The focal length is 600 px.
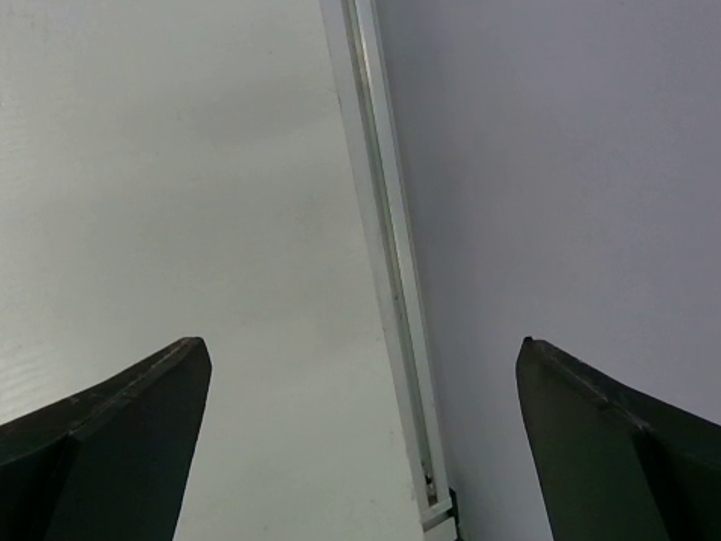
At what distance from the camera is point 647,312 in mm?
269

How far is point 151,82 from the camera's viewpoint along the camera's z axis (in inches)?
10.92

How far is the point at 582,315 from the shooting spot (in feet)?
0.987

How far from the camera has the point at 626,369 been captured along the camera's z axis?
288 mm

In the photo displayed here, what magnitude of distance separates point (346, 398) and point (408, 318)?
0.072 m

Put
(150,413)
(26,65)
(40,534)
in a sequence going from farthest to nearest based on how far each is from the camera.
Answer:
1. (26,65)
2. (150,413)
3. (40,534)

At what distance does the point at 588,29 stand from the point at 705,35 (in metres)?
0.050

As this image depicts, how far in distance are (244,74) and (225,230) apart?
0.079 meters

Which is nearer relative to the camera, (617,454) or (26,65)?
(617,454)

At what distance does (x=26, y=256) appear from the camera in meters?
0.265

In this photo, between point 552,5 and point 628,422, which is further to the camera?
point 552,5

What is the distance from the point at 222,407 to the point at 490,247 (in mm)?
174

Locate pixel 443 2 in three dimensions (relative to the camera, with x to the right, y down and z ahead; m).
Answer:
(0.044, -0.143, 0.315)

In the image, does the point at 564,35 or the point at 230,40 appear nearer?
the point at 564,35

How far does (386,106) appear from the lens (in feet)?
1.186

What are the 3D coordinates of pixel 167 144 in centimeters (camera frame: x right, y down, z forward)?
(-9.3, -6.1, 28.6)

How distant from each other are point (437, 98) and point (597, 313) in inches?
5.82

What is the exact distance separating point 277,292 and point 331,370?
0.061 metres

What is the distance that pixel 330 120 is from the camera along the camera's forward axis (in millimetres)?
323

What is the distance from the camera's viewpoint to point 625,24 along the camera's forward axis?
0.239 metres

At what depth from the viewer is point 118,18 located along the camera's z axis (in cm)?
26.6

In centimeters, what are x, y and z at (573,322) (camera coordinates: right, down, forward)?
(11.1, 2.7, 30.9)

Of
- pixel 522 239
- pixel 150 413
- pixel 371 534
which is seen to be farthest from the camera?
pixel 371 534
